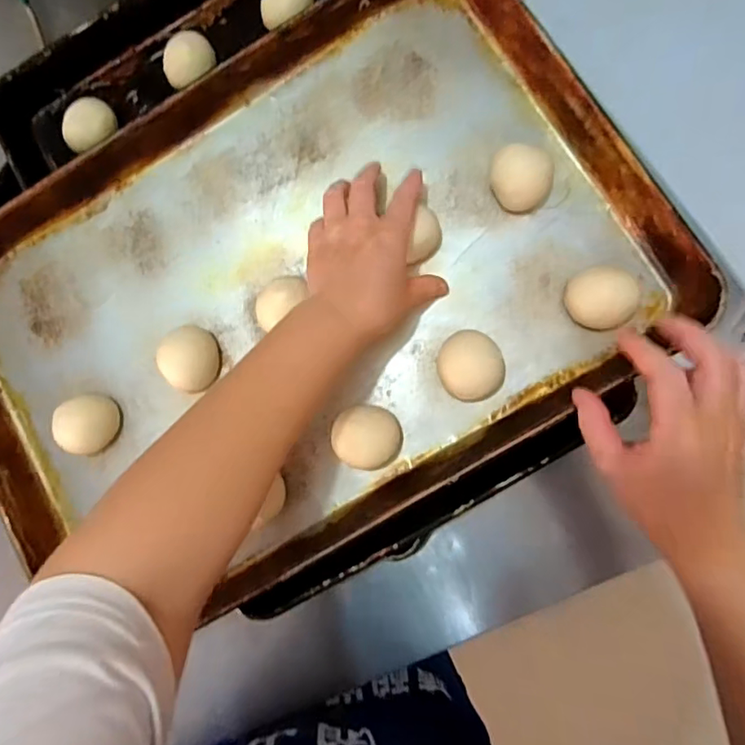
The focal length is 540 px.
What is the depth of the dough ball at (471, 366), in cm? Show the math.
Opposite edges: (471, 330), (471, 402)
Real size ~ 6.2 cm
Size in the image = 402 - 330 = 72 px
Depth = focal length * real size / size in the image = 540 * 6.2 / 72 = 46.5 cm
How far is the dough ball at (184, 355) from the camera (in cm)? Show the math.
Opposite edges: (189, 324), (189, 394)
Real size ~ 6.2 cm
Size in the image = 394 - 324 = 70 px
Depth = focal length * real size / size in the image = 540 * 6.2 / 70 = 47.8 cm
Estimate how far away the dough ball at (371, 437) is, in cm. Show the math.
Opposite edges: (330, 437), (402, 437)
Real size ~ 6.1 cm
Size in the image = 402 - 330 = 72 px
Depth = focal length * real size / size in the image = 540 * 6.1 / 72 = 45.8 cm
